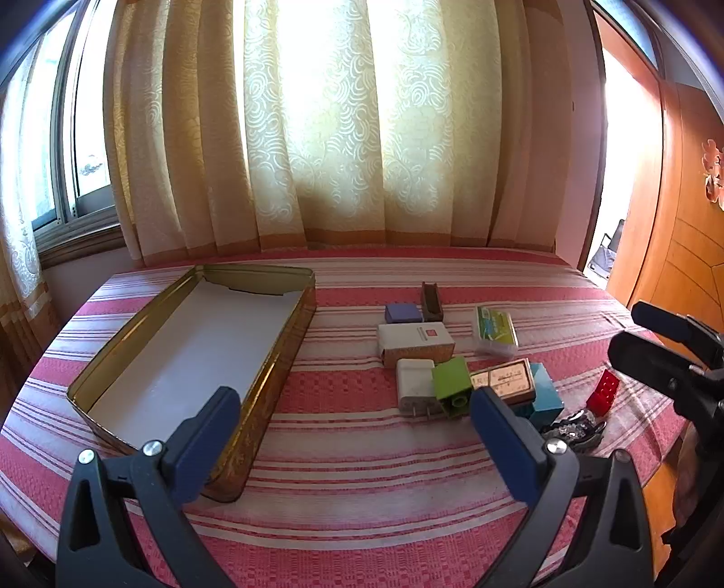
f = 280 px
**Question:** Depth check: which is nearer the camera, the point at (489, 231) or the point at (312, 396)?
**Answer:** point at (312, 396)

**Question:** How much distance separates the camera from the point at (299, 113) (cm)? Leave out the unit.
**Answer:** 40.9

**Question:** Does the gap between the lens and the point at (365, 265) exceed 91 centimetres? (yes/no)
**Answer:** No.

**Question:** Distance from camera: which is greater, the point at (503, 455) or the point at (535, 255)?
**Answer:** point at (535, 255)

